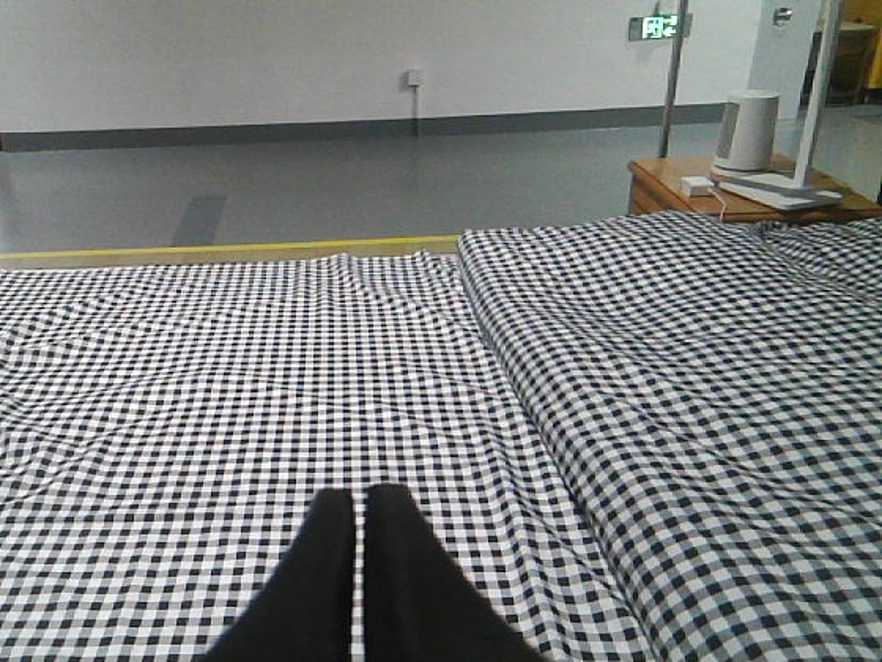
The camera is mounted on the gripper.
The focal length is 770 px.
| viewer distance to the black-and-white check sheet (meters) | 0.94 |
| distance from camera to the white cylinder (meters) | 1.79 |
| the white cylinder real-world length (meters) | 0.18 |
